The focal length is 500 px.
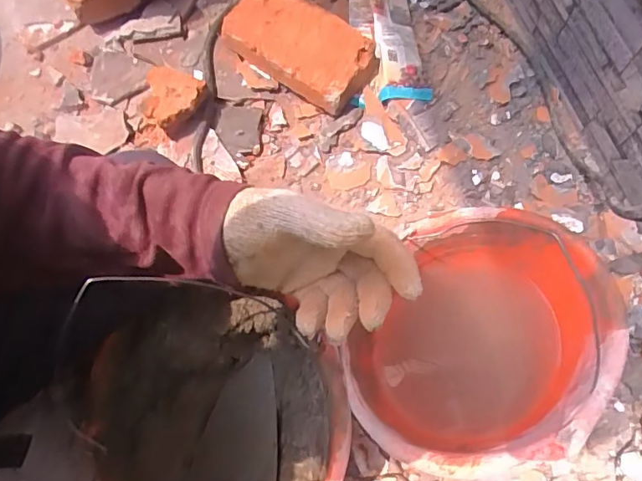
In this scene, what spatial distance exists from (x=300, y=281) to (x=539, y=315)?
30.3cm

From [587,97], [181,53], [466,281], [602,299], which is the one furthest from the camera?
[181,53]

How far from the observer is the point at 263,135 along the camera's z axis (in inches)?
27.32

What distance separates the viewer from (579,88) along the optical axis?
2.063 ft

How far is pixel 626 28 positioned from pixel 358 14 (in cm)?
36.2

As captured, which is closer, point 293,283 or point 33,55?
point 293,283

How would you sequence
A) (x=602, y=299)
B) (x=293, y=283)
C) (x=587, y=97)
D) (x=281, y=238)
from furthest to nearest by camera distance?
(x=587, y=97) > (x=602, y=299) > (x=293, y=283) > (x=281, y=238)

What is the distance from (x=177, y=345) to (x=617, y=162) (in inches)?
21.66

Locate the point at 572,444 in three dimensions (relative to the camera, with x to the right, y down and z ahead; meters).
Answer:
(0.196, 0.160, 0.380)

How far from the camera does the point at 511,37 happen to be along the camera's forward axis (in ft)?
2.37

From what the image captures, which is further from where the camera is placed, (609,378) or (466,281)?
(466,281)

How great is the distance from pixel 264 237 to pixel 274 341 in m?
0.21

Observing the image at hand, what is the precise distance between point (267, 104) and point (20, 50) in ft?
1.24

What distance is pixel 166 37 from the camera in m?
0.74

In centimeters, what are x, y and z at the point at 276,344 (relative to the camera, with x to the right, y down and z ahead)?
(-4.4, 10.4, 50.4)

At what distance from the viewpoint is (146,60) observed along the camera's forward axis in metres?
0.73

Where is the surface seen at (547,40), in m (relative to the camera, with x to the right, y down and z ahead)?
(0.306, -0.269, 0.659)

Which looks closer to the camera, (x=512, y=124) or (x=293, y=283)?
(x=293, y=283)

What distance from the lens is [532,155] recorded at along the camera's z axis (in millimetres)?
657

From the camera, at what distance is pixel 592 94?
61.1 centimetres

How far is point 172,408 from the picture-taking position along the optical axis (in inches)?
18.97

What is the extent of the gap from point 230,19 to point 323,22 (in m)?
0.14

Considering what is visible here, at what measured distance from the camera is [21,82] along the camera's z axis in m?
0.74
